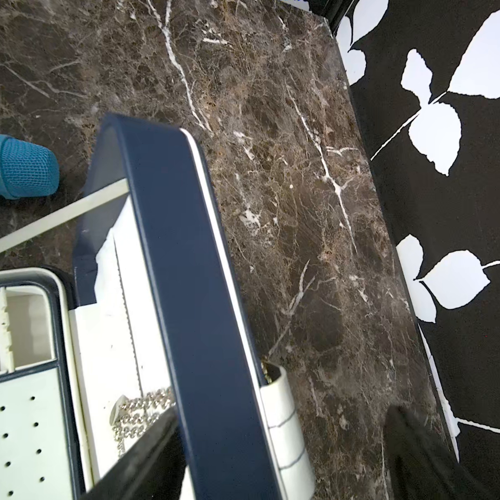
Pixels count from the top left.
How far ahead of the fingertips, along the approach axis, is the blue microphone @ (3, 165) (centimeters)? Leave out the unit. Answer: 16.8
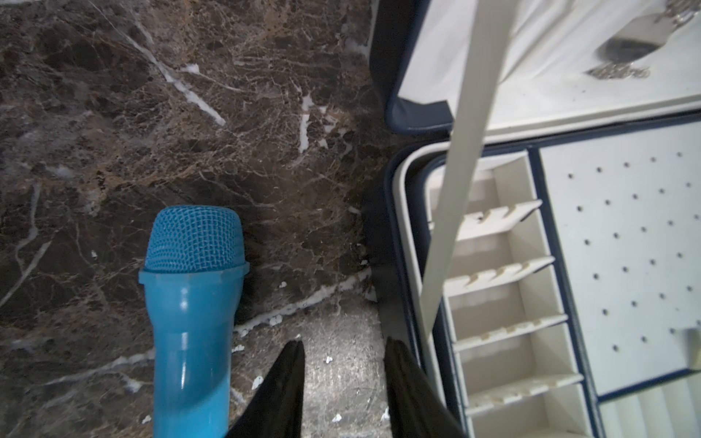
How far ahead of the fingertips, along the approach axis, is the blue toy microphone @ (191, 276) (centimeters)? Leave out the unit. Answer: 2.5
